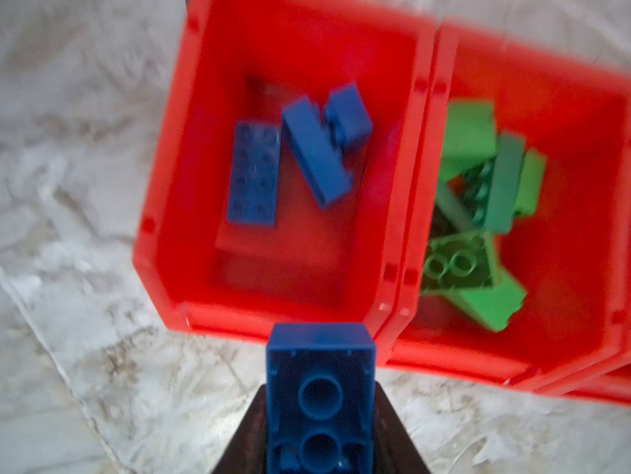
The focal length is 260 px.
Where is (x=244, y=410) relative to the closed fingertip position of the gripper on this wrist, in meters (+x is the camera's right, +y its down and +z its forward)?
(-0.052, 0.063, 0.098)

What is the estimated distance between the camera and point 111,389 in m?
0.184

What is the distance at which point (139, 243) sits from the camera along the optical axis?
11.9 centimetres

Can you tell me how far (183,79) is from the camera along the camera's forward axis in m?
0.126

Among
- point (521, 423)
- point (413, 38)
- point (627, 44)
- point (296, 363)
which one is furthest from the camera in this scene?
point (627, 44)

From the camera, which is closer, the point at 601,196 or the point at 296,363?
the point at 296,363

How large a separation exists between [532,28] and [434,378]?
0.287 m

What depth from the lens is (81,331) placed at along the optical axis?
7.30 inches

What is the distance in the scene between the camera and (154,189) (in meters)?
0.121

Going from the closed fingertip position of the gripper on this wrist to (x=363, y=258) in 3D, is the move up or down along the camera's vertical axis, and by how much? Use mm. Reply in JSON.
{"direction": "up", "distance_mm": 42}

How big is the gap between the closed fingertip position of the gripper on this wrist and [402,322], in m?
0.060

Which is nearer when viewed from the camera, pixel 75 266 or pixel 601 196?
pixel 601 196

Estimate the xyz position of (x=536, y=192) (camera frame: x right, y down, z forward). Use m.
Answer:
(0.153, -0.028, 0.184)

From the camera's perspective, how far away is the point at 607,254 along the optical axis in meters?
0.141

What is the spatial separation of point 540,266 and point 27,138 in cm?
36.7

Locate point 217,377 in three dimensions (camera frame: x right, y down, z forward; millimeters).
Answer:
(-71, 96, 190)

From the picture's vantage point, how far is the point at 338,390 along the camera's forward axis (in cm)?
7.4

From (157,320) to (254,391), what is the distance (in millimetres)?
85

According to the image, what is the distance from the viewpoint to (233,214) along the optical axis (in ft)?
0.579

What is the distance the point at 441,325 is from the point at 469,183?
0.103m

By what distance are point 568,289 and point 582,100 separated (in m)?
0.104

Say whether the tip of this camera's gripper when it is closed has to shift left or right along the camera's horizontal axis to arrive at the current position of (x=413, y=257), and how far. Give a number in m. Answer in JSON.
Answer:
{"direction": "right", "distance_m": 0.047}

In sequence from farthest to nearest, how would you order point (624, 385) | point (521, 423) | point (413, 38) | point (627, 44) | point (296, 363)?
point (627, 44) → point (521, 423) → point (624, 385) → point (413, 38) → point (296, 363)

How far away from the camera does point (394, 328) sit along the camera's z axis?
0.134 metres

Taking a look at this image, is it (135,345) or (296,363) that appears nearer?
(296,363)

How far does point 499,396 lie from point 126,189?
1.058 feet

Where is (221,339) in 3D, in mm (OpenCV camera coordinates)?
(-68, 71, 192)
